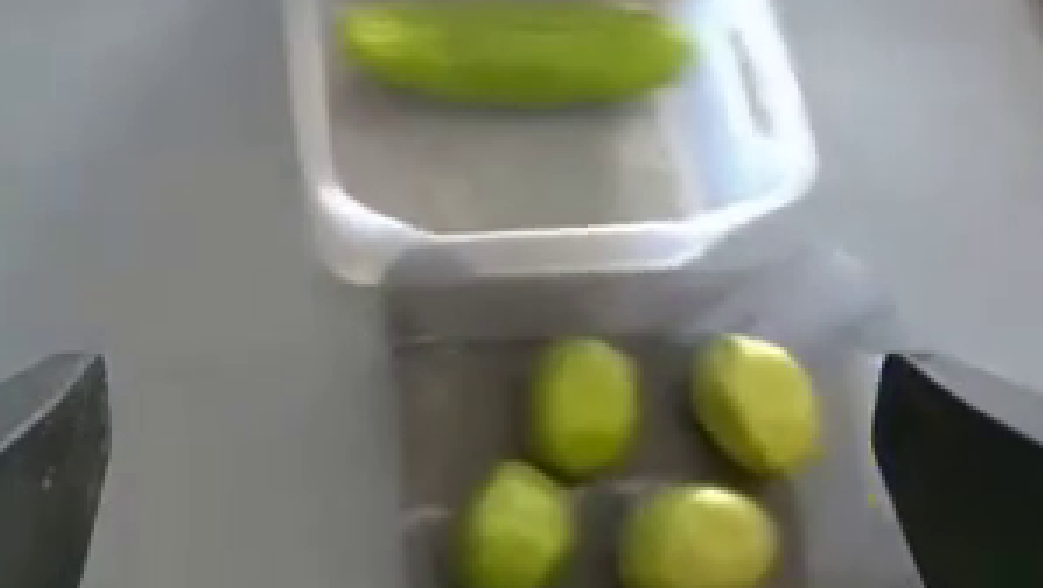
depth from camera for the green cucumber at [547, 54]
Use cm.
50.2 cm.
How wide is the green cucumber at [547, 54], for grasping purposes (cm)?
4.5 cm.
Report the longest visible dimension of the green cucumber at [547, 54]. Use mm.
159 mm.
